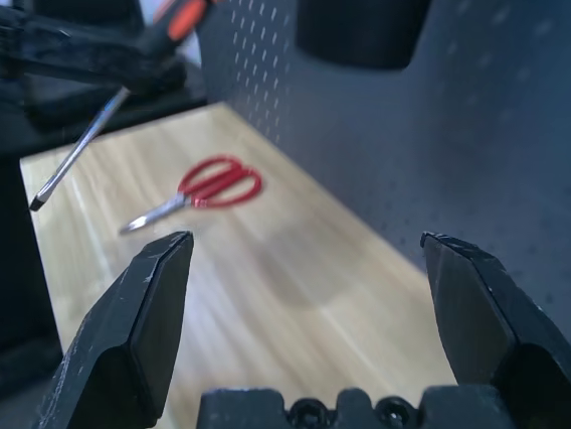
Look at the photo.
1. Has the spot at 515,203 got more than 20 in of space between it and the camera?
No
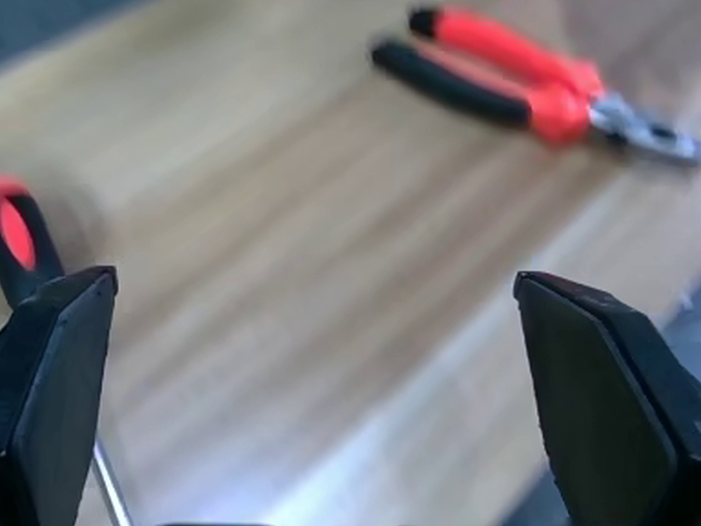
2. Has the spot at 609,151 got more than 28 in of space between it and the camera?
No
